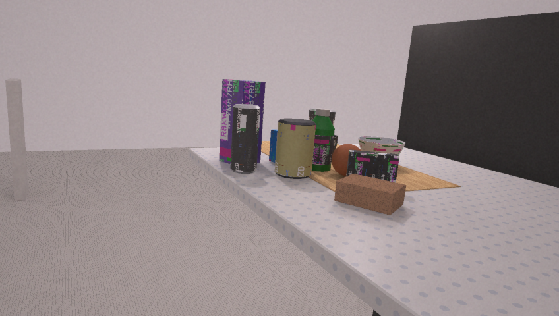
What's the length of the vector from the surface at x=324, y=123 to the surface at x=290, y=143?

12 cm

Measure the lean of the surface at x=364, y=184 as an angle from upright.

88 degrees

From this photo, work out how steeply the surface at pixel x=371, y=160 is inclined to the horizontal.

90 degrees

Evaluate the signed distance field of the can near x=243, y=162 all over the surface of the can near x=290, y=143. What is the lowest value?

4 cm

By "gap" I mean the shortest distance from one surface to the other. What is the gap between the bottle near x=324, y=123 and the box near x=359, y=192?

14 cm

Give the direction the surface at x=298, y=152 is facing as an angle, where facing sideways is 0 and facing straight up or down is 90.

0 degrees

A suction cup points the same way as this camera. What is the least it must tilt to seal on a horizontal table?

78 degrees

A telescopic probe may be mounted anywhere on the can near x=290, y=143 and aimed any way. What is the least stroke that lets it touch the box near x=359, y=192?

10 cm

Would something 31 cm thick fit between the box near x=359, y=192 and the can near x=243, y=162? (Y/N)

N

